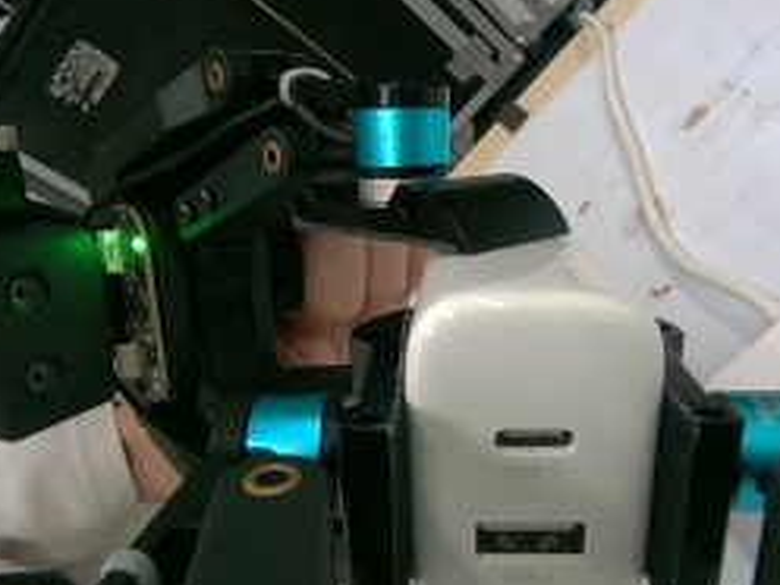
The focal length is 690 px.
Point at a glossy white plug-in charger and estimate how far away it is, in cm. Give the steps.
Position in the image: (536, 344)
Edge pixels: (413, 452), (652, 452)
Apparent size = 652 − 413 = 239 px
True size ≈ 3.0 cm
Distance = focal length × true size / apparent size = 690 × 3.0 / 239 = 8.7 cm
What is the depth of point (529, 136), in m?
0.502
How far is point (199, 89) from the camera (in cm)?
12.7
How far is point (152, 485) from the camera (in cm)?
41.4
